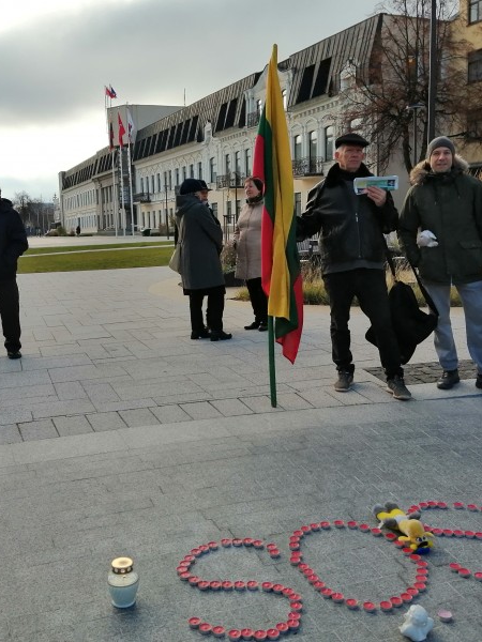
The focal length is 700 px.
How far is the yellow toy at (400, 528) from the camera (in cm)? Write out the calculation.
Edges: (374, 506), (432, 544)
True size ≈ 30.7 cm
Apparent size = √((432 − 374)² + (544 − 506)²) = 69 px
Depth = focal length × true size ÷ apparent size = 700 × 30.7 ÷ 69 = 311.4 cm
